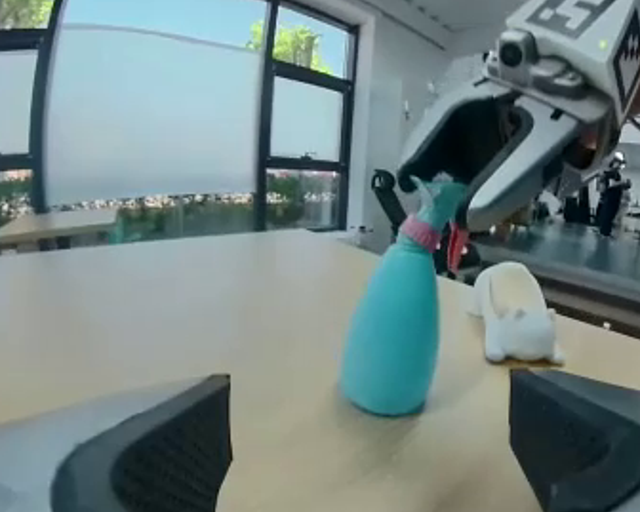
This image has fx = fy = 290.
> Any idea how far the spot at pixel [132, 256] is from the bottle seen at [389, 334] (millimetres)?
About 687mm, straight-line.
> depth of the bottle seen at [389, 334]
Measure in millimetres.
Roughly 205mm from the viewpoint.
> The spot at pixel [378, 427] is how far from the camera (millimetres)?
About 220mm.
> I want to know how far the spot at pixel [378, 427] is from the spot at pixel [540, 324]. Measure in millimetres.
About 201mm.
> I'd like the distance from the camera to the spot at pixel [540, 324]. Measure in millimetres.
249mm from the camera.
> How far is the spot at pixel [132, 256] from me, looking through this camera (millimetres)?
I'd estimate 663mm.
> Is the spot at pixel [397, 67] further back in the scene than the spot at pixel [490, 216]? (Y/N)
Y
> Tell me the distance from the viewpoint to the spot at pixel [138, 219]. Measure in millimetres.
It's about 2177mm away.
